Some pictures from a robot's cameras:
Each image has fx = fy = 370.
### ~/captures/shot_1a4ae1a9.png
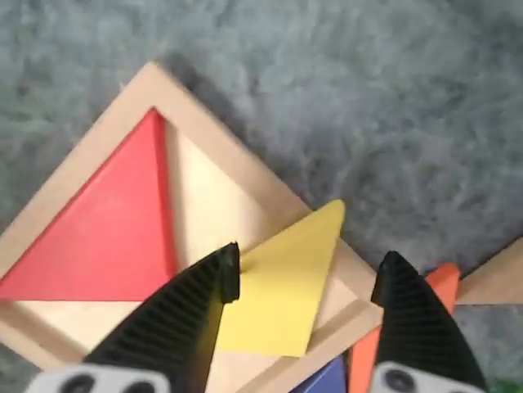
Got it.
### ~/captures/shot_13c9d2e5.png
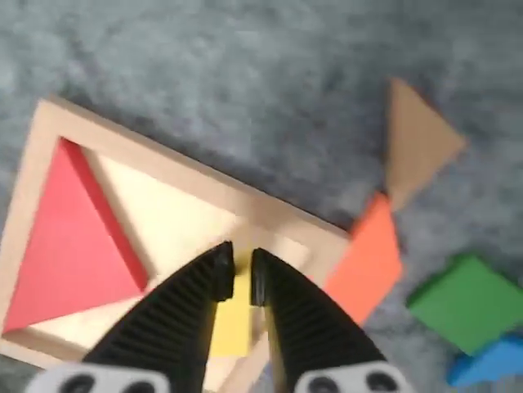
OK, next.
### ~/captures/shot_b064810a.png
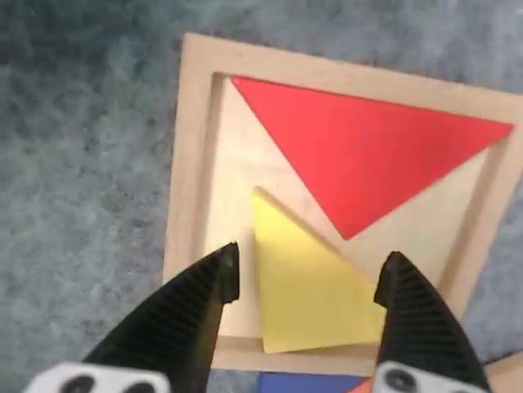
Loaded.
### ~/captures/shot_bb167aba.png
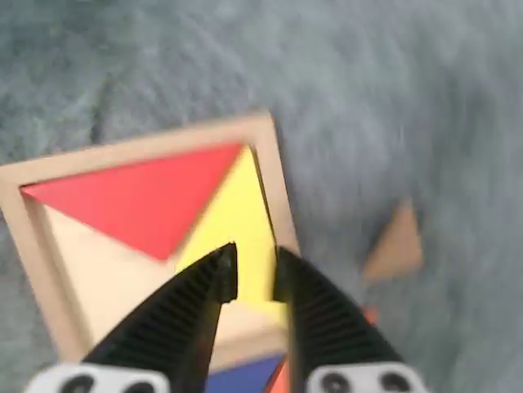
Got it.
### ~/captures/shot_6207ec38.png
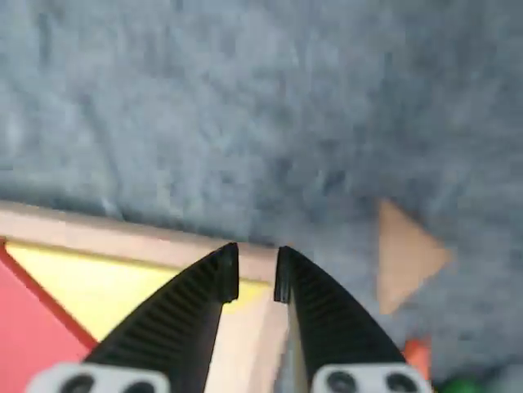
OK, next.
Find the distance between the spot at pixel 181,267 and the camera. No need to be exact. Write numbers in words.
five inches

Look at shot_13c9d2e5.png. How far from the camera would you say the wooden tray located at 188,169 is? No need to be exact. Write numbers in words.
five inches

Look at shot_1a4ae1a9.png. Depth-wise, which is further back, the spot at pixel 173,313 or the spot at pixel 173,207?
the spot at pixel 173,207

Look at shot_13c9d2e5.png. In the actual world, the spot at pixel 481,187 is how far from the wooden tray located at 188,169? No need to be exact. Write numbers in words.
four inches

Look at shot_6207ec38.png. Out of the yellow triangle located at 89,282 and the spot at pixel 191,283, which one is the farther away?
the yellow triangle located at 89,282

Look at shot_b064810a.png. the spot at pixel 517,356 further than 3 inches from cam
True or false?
true

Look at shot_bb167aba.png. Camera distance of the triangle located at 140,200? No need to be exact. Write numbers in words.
six inches

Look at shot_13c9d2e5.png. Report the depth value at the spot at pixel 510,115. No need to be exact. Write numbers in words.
five inches

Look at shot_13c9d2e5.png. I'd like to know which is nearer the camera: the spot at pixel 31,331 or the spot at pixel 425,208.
the spot at pixel 425,208

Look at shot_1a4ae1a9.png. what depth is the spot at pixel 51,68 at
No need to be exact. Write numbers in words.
five inches

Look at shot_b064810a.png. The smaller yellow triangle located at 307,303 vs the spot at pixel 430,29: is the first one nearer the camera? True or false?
false

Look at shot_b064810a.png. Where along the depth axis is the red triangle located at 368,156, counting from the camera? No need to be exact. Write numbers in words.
five inches

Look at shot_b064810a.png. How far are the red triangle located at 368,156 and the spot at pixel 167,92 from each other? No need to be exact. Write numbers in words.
three inches

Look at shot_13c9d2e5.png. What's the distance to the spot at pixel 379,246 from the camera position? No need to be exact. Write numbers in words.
six inches

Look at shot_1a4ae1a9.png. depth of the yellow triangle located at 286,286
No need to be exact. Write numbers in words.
five inches

